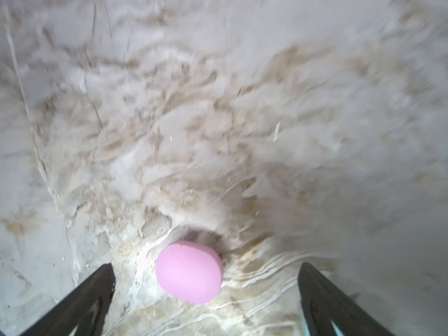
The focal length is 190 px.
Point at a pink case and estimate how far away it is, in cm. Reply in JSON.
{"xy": [188, 272], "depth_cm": 16.6}
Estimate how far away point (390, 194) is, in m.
0.158
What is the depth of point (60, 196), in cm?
22.7
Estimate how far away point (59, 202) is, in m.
0.226
